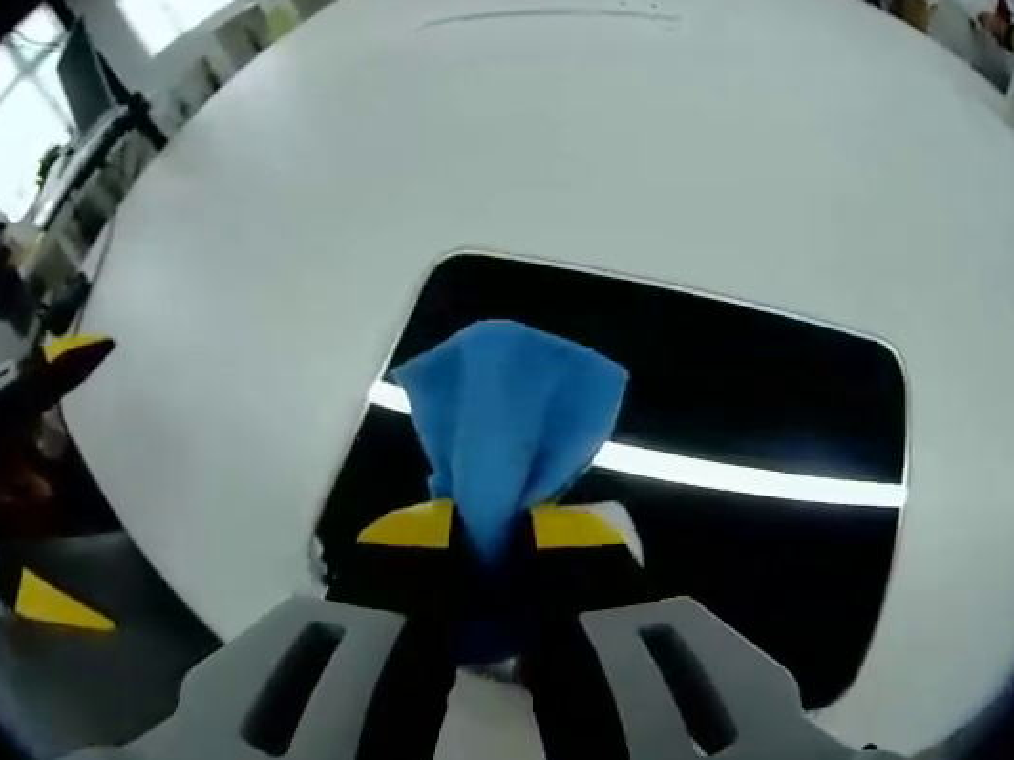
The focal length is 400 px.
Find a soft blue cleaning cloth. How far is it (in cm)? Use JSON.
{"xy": [514, 405], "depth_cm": 10.8}
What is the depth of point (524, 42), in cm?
30.5
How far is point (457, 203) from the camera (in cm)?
21.3
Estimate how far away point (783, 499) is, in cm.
10.1
